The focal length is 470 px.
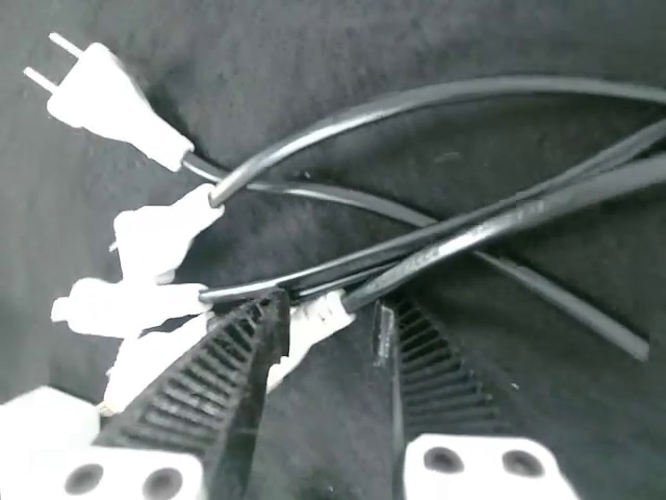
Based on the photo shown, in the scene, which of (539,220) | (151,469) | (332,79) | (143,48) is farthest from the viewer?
(143,48)

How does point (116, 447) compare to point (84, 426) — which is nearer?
point (116, 447)

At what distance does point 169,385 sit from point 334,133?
0.065m

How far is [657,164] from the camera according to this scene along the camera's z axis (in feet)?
0.291

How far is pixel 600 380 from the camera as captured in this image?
0.352ft

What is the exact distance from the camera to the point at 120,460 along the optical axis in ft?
0.243

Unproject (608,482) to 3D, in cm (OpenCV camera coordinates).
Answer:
(6.5, 5.6, 11.0)

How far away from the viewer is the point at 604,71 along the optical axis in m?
0.098

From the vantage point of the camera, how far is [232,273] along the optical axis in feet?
0.471

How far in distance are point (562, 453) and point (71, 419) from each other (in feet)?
0.494

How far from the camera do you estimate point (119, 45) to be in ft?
0.487

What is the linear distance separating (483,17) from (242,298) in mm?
92

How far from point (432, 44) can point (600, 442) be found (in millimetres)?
100

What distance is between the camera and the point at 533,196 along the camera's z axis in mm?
101

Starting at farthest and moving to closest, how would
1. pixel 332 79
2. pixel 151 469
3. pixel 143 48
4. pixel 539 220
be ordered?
pixel 143 48 > pixel 332 79 > pixel 539 220 > pixel 151 469

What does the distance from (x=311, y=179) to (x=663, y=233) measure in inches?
3.21

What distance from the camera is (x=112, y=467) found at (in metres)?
0.073

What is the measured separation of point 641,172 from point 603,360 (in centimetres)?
4.3

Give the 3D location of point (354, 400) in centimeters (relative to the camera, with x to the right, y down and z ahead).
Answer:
(0.8, 4.4, 13.4)

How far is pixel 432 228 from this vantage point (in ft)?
0.363

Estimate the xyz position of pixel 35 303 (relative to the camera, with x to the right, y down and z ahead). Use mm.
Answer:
(-112, 23, 183)

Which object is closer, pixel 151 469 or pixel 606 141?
pixel 151 469
